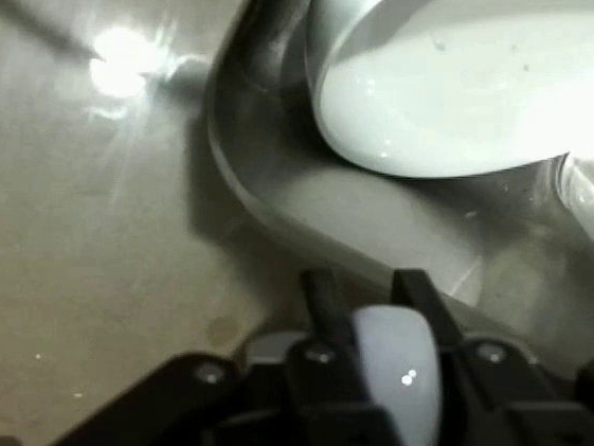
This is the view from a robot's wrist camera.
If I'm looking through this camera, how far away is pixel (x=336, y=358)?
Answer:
Approximately 0.127 m
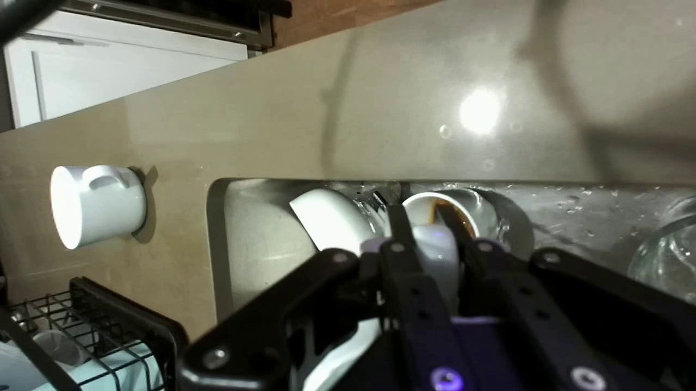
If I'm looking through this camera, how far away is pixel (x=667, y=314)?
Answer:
Approximately 0.096 m
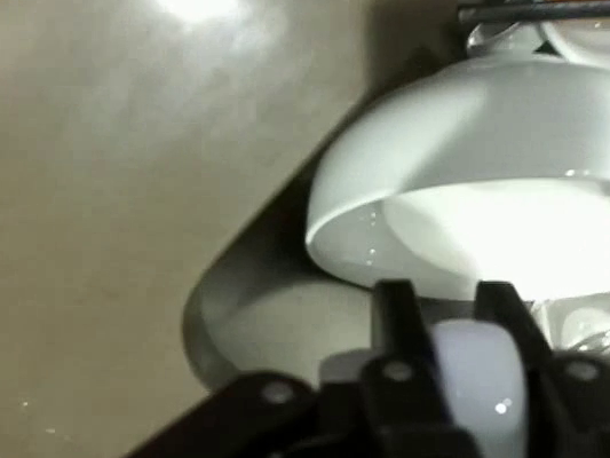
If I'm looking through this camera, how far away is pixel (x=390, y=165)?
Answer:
Approximately 0.285 m
